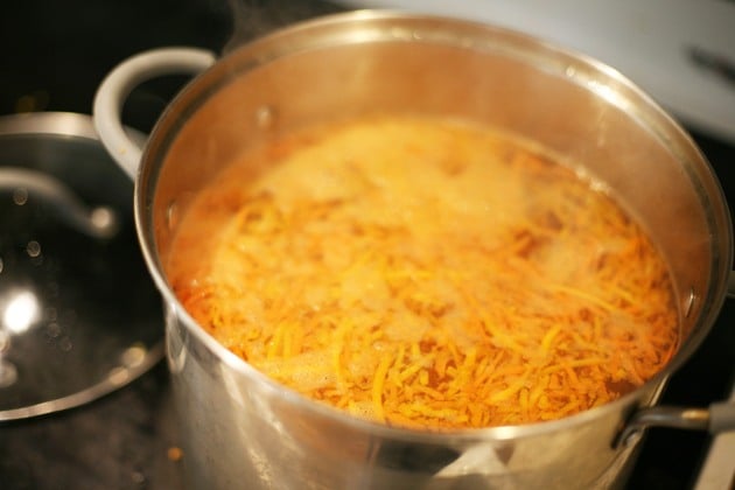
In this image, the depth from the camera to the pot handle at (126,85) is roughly 60.3 centimeters.
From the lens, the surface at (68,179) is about 75.7 centimeters away.
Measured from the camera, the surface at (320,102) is 73.2 centimeters away.
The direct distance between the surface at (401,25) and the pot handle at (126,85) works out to 17.1 centimeters.
